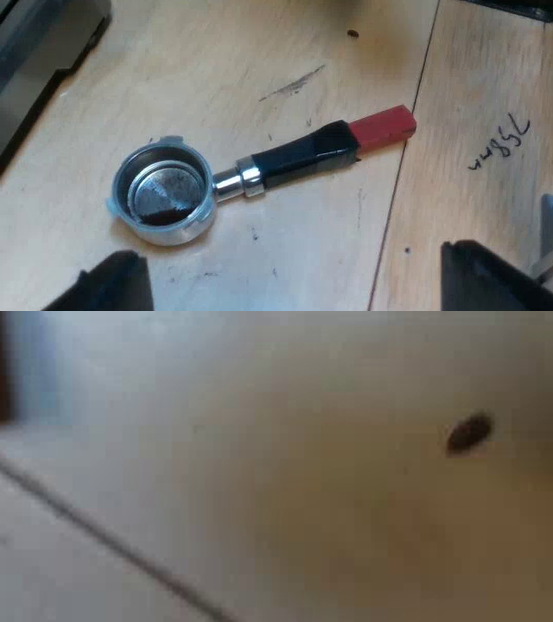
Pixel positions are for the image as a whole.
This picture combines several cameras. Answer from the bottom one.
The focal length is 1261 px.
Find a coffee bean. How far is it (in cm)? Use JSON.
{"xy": [468, 431], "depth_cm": 25.5}
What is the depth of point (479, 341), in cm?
25.1
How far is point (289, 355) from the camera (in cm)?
25.8
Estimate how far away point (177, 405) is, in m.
0.263
